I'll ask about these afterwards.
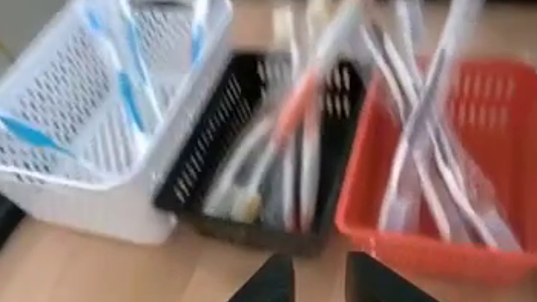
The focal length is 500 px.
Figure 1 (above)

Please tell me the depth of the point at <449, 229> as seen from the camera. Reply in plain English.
The distance from the camera to the point at <449, 229> is 0.295 m.

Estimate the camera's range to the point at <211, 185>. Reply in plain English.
The image puts the point at <211, 185> at a depth of 0.351 m.

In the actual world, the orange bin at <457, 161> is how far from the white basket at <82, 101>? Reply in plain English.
The white basket at <82, 101> lies at a distance from the orange bin at <457, 161> of about 0.311 m.

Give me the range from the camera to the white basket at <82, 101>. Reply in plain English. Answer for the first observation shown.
The camera is separated from the white basket at <82, 101> by 0.434 m.

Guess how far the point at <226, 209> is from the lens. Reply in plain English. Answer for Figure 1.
The point at <226, 209> sits 0.337 m from the camera.

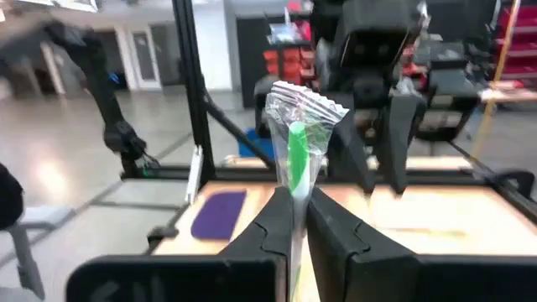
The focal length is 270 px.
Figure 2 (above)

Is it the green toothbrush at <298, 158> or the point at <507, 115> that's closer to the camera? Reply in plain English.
Of the green toothbrush at <298, 158> and the point at <507, 115>, the shallower in depth is the green toothbrush at <298, 158>.

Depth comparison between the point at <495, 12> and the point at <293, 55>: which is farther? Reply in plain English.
Of the point at <495, 12> and the point at <293, 55>, the one farther from the camera is the point at <495, 12>.

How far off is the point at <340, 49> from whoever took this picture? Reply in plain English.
The range from the camera to the point at <340, 49> is 0.218 m.

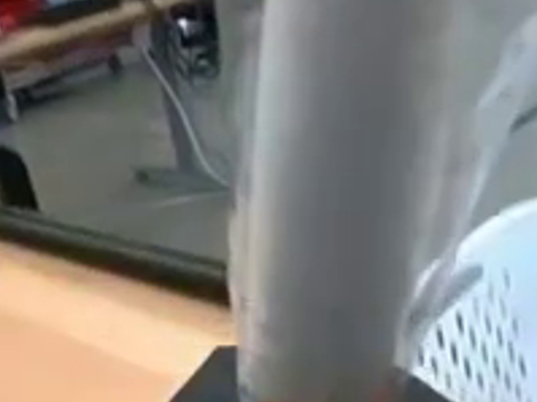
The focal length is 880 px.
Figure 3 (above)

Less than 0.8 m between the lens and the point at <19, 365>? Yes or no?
Yes

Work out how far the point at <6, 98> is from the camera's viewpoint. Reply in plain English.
The point at <6, 98> appears at a camera distance of 4.983 m.

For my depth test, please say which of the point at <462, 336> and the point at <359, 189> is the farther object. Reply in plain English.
Ranking the point at <462, 336> and the point at <359, 189> by depth, the farther comes out as the point at <462, 336>.

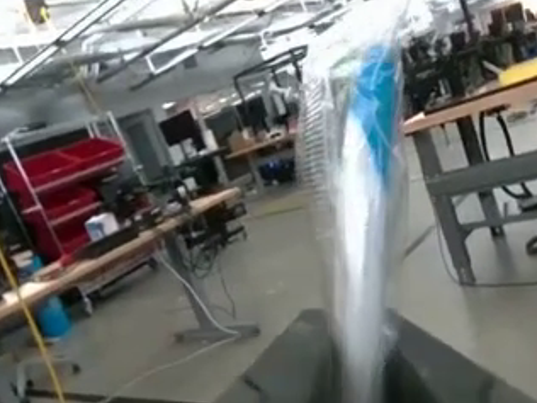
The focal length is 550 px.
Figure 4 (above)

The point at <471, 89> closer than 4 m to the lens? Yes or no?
Yes

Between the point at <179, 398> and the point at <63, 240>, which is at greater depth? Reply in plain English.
In this photo, of the point at <179, 398> and the point at <63, 240>, the more distant one is the point at <63, 240>.

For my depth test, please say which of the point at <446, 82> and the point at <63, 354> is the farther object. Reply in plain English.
Between the point at <446, 82> and the point at <63, 354>, the one lying at greater depth is the point at <63, 354>.

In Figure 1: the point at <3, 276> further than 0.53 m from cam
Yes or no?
No

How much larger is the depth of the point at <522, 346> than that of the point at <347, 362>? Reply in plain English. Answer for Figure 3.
From the camera, the point at <522, 346> is more distant than the point at <347, 362> by 0.238 m.

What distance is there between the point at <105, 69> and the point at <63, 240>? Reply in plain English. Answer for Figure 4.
The Euclidean distance from the point at <105, 69> to the point at <63, 240> measures 1.775 m.

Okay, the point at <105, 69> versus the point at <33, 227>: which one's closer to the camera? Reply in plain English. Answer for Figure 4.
The point at <105, 69> and the point at <33, 227> differ in depth, and the closer of them is the point at <33, 227>.

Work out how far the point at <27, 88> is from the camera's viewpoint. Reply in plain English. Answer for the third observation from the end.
Seen from the camera, the point at <27, 88> lies at a depth of 5.374 m.

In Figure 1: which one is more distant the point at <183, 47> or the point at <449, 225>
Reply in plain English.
Comparing how far the point at <183, 47> and the point at <449, 225> are from the camera, the farther is the point at <183, 47>.

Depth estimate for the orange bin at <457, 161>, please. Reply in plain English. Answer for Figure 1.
The orange bin at <457, 161> lies at roughly 0.304 m from the camera.

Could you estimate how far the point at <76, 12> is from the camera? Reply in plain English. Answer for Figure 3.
The estimated depth of the point at <76, 12> from the camera is 2.675 m.

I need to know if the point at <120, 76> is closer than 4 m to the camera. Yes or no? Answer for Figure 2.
No

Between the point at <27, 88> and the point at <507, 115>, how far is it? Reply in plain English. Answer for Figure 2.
Measured in 3D, the distance from the point at <507, 115> to the point at <27, 88> is 8.504 m.

